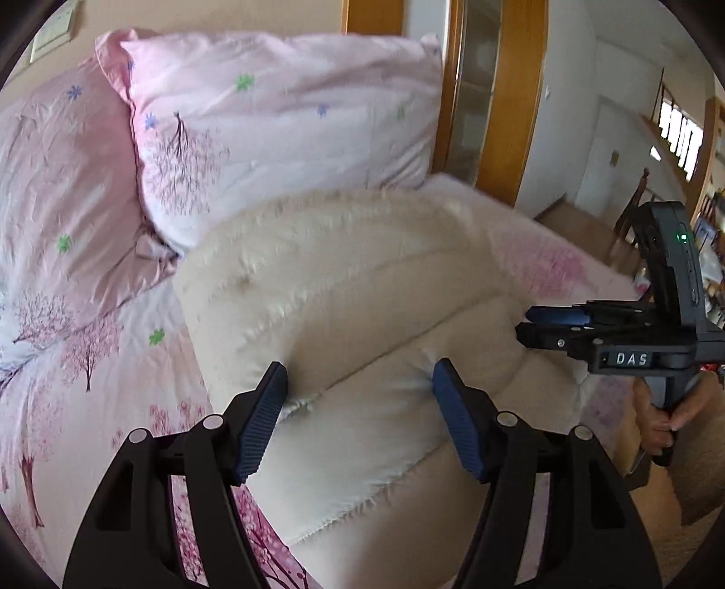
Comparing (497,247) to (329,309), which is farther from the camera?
(497,247)

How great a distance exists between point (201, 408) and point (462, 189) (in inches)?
28.97

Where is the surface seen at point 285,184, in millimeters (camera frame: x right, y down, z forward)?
(-109, -155, 365)

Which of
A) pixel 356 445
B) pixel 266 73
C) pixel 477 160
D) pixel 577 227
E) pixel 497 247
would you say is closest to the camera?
pixel 356 445

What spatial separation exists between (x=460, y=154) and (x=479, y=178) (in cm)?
25.8

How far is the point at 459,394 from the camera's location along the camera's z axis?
0.083 metres

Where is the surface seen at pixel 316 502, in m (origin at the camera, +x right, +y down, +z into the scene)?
(-0.018, 0.082, 0.085)

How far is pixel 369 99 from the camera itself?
0.339 metres

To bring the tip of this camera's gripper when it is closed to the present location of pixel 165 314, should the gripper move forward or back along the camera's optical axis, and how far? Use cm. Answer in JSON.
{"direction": "forward", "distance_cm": 15.2}

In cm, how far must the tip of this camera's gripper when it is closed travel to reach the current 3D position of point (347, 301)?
3.1

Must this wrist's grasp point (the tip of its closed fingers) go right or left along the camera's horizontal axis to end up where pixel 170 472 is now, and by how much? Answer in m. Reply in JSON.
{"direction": "left", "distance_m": 0.054}

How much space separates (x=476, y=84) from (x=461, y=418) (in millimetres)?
1714

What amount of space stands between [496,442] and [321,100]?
39.7 cm

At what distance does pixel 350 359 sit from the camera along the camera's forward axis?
11.5 cm

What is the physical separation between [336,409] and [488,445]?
6.1 cm

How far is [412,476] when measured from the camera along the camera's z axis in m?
0.090

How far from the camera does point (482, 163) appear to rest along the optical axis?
148.3cm

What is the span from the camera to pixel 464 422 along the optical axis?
7.3 cm

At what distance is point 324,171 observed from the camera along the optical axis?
1.263 feet

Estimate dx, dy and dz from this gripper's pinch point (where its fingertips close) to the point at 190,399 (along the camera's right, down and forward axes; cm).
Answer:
(-15.6, 6.3, 7.5)

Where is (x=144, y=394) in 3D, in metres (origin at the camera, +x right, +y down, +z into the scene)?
(-0.216, 0.101, 0.199)

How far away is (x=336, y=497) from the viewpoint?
0.280 ft

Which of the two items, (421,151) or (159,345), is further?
(421,151)

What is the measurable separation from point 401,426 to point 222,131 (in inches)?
14.61

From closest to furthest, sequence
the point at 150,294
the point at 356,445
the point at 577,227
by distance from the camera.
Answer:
the point at 356,445 < the point at 150,294 < the point at 577,227

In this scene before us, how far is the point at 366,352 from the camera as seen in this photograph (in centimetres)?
11.8

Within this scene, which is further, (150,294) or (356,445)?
(150,294)
